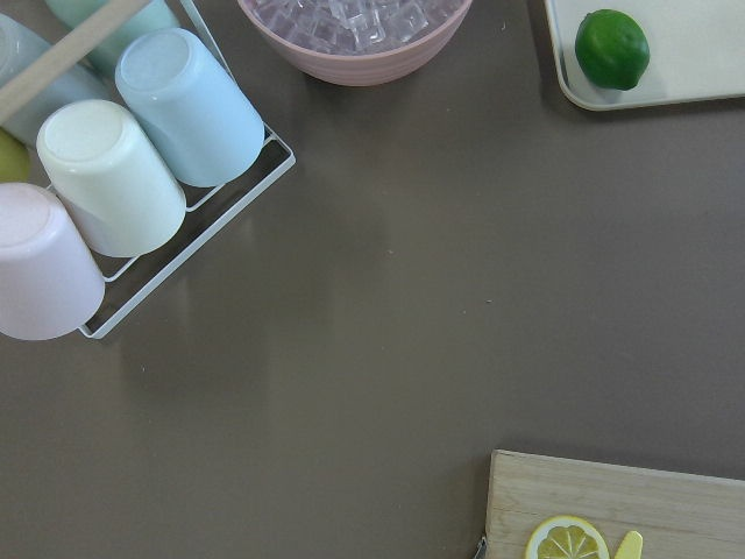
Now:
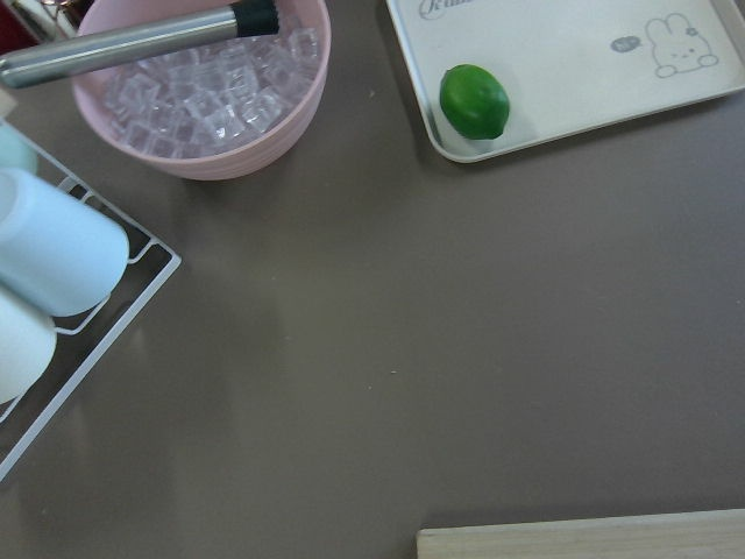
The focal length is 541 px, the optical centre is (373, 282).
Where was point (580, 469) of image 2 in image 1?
[654, 422]
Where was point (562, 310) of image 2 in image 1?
[663, 269]
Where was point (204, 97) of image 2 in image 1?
[348, 1]
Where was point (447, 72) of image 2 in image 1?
[589, 15]
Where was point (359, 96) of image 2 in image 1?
[492, 26]
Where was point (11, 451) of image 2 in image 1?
[117, 310]
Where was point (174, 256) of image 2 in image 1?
[291, 155]
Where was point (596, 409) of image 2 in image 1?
[680, 369]
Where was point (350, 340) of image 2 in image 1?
[449, 263]
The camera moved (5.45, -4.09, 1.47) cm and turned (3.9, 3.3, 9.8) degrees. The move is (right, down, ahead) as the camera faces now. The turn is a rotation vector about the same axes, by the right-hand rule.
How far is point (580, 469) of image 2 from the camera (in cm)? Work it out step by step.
Match in image 1: (654, 422)
Lens distortion: small
Without the rotation = (654, 422) rotated by (-3.9, -3.3, -9.8) degrees = (642, 410)
Disparity in x = 642 − 580 = 62 px
Pixels from centre = 642 − 373 = 269 px
Depth = (focal length × move right − pixels from centre × move ahead) ÷ disparity = (541 × 5.45 − 269 × 1.47) ÷ 62 = (2948.45 − 395.43) ÷ 62 = 2553.02 ÷ 62 = 41.2 cm
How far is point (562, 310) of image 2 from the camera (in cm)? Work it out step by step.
Match in image 1: (663, 269)
Lens distortion: small
Without the rotation = (663, 269) rotated by (-3.9, -3.3, -9.8) degrees = (620, 260)
Disparity in x = 620 − 562 = 58 px
Pixels from centre = 620 − 373 = 247 px
Depth = (focal length × move right − pixels from centre × move ahead) ÷ disparity = (541 × 5.45 − 247 × 1.47) ÷ 58 = (2948.45 − 363.09) ÷ 58 = 2585.36 ÷ 58 = 44.6 cm
